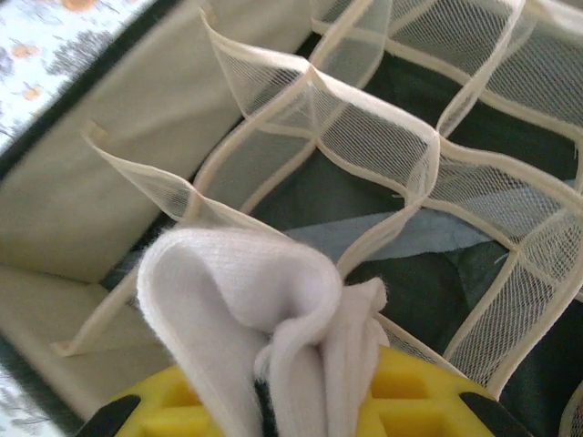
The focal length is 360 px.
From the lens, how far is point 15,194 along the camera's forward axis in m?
0.146

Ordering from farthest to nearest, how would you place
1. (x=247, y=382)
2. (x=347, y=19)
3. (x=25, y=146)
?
(x=347, y=19) > (x=25, y=146) > (x=247, y=382)

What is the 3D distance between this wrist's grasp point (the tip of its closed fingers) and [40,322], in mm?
108

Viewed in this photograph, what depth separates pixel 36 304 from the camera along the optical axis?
0.480ft

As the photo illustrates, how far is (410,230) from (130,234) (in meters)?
0.172

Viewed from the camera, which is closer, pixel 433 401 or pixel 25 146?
pixel 433 401

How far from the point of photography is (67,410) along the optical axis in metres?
0.111

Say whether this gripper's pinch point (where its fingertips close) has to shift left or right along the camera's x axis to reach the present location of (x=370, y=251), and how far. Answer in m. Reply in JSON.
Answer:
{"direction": "right", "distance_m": 0.043}

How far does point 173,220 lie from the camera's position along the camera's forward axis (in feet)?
0.766

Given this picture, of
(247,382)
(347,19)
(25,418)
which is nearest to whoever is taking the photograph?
(247,382)

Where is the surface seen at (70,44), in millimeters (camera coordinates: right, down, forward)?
(-184, -143, 290)

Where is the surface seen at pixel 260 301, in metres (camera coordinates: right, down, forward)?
(-0.006, 0.015, 0.062)

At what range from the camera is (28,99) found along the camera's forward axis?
27.6cm

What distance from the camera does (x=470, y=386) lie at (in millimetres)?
65

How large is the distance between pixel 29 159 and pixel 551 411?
0.270 meters

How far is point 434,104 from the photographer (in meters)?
0.234

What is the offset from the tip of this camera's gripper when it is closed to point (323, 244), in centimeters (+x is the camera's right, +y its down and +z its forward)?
(1.6, -2.0, 11.7)

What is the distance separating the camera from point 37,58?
288 mm

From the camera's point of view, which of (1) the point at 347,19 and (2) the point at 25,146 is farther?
(1) the point at 347,19

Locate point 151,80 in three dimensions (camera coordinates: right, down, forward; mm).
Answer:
(-67, -65, 166)

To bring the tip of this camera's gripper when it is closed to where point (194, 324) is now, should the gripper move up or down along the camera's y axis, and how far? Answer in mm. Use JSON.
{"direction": "up", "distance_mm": 19}

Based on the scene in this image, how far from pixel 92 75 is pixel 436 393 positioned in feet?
0.545

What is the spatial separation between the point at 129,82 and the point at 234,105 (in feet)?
0.237

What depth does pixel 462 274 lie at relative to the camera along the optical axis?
0.663 ft

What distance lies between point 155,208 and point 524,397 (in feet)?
0.768

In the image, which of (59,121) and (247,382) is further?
(59,121)
